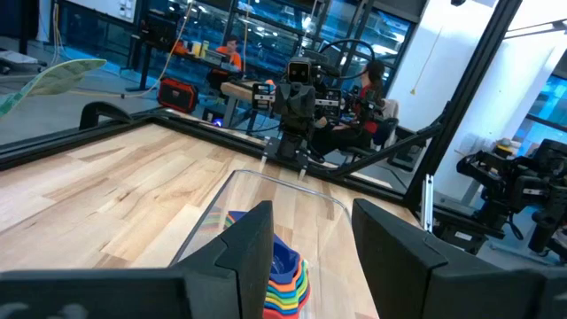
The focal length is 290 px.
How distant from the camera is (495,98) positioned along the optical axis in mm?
3891

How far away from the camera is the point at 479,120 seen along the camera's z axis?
3.973 metres

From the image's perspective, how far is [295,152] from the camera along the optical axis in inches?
30.66

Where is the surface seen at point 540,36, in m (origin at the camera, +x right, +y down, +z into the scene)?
(3.263, -1.611, 3.640)

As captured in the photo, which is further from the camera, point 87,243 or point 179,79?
point 179,79

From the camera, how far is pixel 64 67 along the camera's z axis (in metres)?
0.155

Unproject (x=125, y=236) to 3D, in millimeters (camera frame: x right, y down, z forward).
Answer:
(-195, 89, 346)

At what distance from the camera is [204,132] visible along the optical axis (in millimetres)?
798

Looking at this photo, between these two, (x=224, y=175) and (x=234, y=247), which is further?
(x=224, y=175)

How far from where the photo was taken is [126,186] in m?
0.443

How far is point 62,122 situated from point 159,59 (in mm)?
1937

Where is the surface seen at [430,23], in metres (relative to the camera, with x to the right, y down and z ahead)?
(2.113, -2.041, 4.169)

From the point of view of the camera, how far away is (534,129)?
3933 millimetres

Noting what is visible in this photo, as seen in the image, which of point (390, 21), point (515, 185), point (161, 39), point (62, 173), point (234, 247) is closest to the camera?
point (234, 247)

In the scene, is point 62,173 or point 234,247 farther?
point 62,173

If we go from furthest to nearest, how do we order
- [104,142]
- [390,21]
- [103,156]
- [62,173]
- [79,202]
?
[390,21] > [104,142] > [103,156] > [62,173] > [79,202]

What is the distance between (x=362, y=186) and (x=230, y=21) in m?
3.809

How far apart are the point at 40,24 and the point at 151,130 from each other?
15.426 ft

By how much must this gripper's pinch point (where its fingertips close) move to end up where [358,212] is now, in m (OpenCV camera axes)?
(0.015, -0.002, -0.012)

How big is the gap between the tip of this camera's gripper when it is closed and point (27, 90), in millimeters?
158

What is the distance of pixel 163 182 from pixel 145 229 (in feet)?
0.444

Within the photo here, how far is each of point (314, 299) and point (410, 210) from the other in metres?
0.583

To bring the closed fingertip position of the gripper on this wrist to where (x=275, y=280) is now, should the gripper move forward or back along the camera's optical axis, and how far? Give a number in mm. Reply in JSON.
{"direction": "forward", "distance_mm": 155}

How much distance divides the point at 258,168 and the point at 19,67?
409.8 cm

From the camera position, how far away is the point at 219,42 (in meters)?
4.007

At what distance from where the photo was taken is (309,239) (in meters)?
0.472

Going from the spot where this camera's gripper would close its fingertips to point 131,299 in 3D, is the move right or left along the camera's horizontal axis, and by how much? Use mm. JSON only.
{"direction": "left", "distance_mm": 30}
